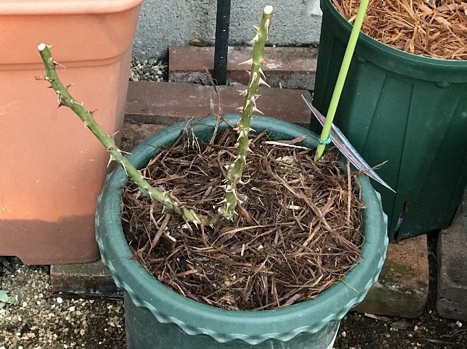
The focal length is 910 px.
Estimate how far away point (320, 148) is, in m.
1.036
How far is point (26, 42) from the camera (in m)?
0.940
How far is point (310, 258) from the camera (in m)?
0.961
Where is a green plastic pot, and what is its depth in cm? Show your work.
Location: (217, 323)
Opposite edges: (101, 257), (367, 290)
Size in the image = √((367 − 101)² + (290 − 257)²) = 268 px
Real size ≈ 27.5 cm
Depth = focal length × real size ÷ size in the image = 910 × 27.5 ÷ 268 = 93.4 cm
